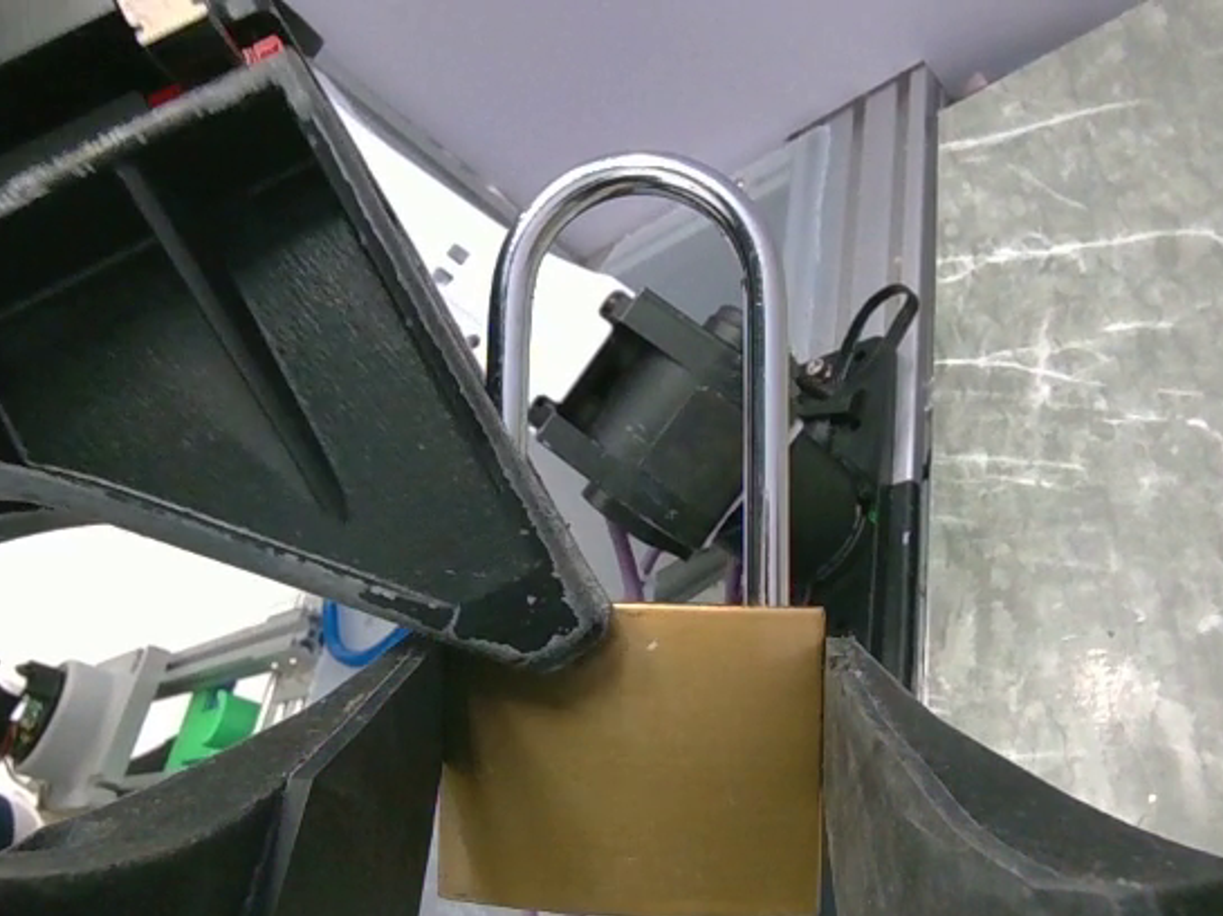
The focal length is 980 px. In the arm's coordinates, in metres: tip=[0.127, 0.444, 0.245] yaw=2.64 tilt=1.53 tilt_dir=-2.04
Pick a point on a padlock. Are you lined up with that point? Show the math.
Padlock: pixel (631, 762)
Where the gripper would land if it went straight down: (635, 656)
Offset right in the picture ≈ 0.003 m
Offset up in the picture ≈ -0.020 m
Picture right, in the arm's axes = (cos(yaw), sin(yaw)) = (cos(2.64), sin(2.64)) = (-0.877, 0.481)
Picture up, in the arm's axes = (-sin(yaw), cos(yaw)) = (-0.481, -0.877)
Move = offset right × picture right + offset up × picture up = 0.003 × (-0.877, 0.481) + (-0.020) × (-0.481, -0.877) = (0.007, 0.019) m
Goal = tip + move = (0.127, 0.444) + (0.007, 0.019) = (0.134, 0.463) m
Distance to move = √(0.007² + 0.019²) = 0.02025 m
Lined up (within 0.02 m)? 0.02025 ≥ 0.02, so no
